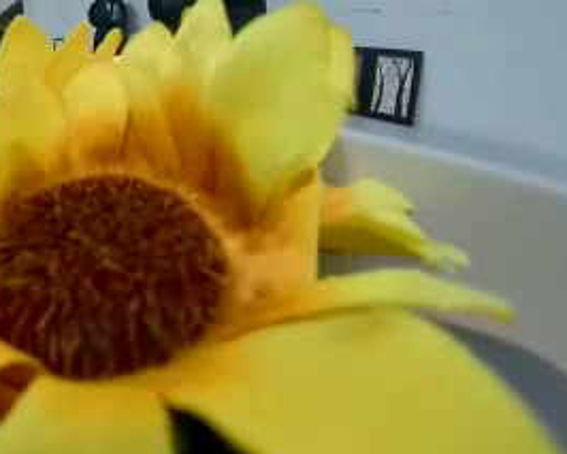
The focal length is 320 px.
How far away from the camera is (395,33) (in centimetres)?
63.7

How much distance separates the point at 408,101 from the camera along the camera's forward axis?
26.70 inches

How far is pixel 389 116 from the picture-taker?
709 mm

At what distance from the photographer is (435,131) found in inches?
26.48

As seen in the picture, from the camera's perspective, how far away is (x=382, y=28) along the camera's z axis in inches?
25.43

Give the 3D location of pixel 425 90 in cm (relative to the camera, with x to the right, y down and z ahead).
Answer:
(30.8, -25.5, 66.4)

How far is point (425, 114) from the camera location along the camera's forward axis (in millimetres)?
684

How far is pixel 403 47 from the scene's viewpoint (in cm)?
64.4

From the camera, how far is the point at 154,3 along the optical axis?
29.20 inches

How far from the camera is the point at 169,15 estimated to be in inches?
29.25
